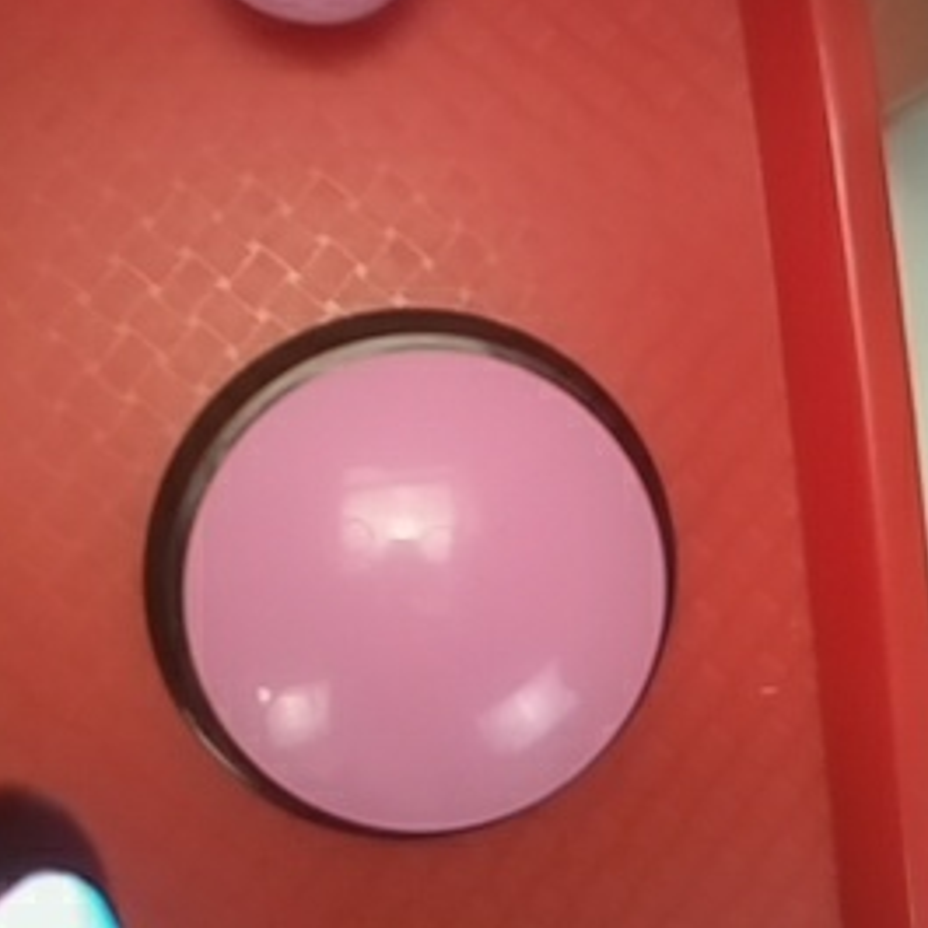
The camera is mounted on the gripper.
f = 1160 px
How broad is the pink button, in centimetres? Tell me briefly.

For the pink button, the width is 8.1 centimetres.

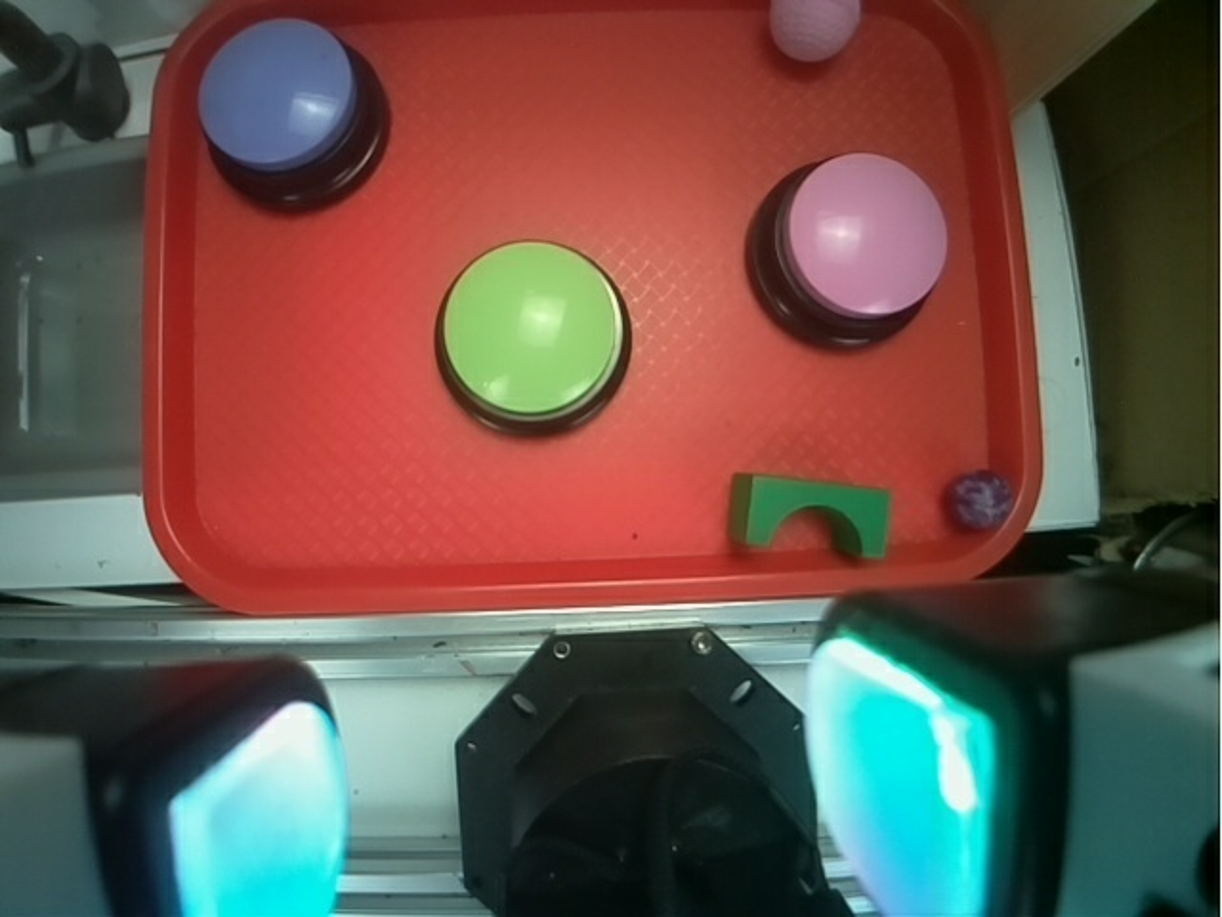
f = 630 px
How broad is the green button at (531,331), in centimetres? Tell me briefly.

For the green button at (531,331), the width is 8.3 centimetres.

